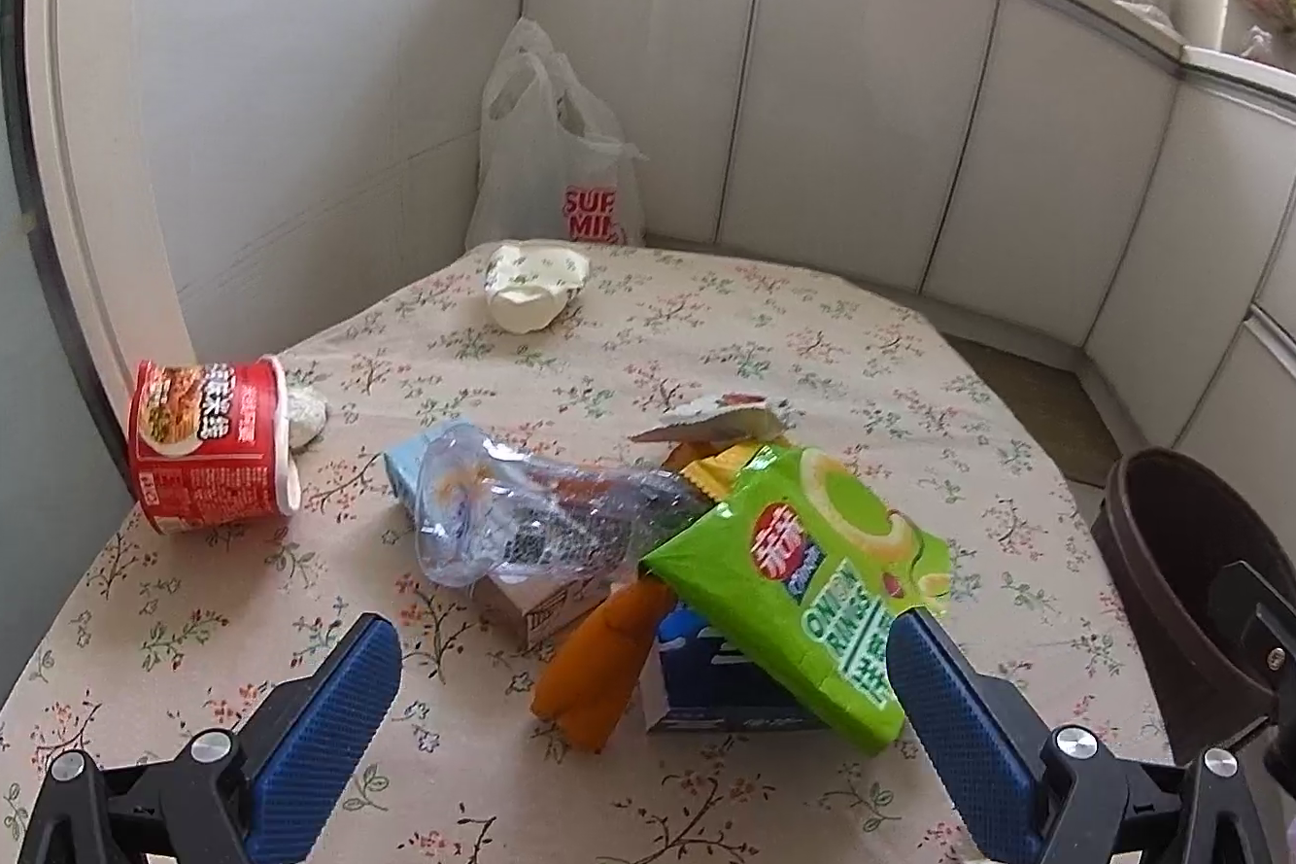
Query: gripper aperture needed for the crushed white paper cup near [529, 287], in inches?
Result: 2.9 in
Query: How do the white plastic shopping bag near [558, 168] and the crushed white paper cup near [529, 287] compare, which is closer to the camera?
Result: the crushed white paper cup
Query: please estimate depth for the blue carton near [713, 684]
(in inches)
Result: 7.9 in
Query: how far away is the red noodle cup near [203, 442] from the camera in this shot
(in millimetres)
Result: 223 mm
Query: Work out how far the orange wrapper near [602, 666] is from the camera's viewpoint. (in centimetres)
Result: 19.9 cm
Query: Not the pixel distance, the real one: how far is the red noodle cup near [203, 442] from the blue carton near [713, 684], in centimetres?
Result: 24.6 cm
